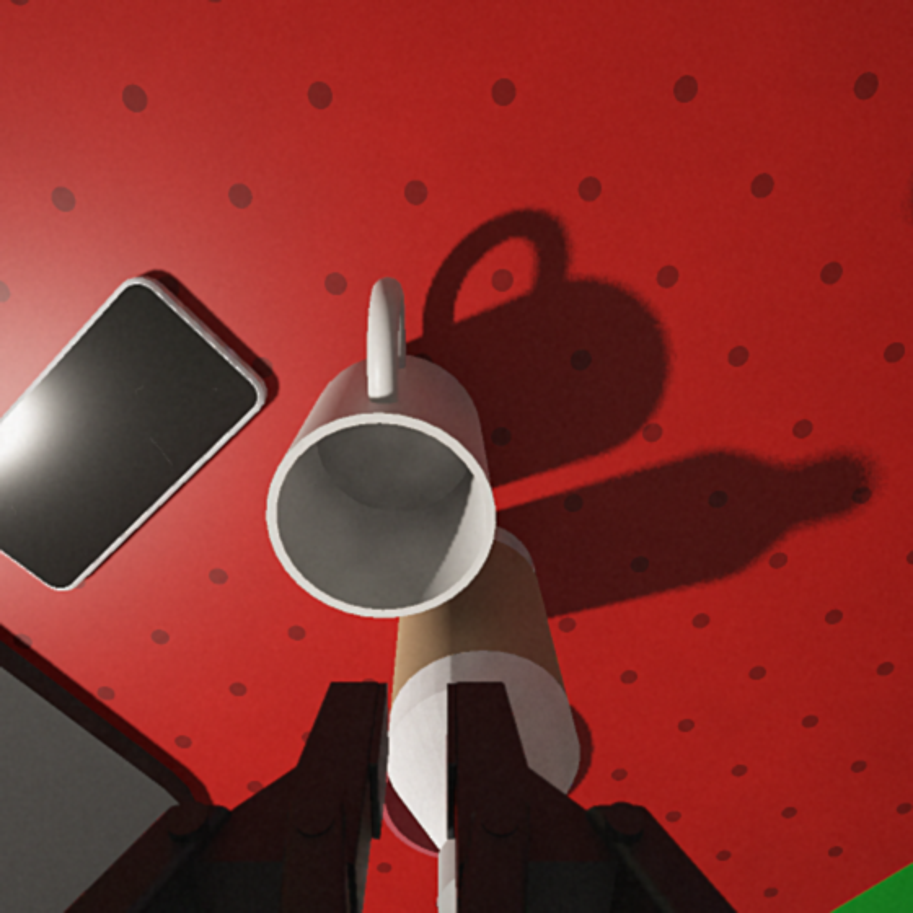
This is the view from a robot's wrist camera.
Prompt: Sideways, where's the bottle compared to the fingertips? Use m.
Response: right: 0.014 m

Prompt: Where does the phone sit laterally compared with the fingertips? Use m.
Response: left: 0.136 m

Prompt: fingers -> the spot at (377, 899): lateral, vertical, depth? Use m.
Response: left: 0.039 m; down: 0.321 m; forward: 0.189 m

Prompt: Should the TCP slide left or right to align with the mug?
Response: left

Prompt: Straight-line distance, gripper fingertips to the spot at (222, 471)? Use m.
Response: around 0.217 m

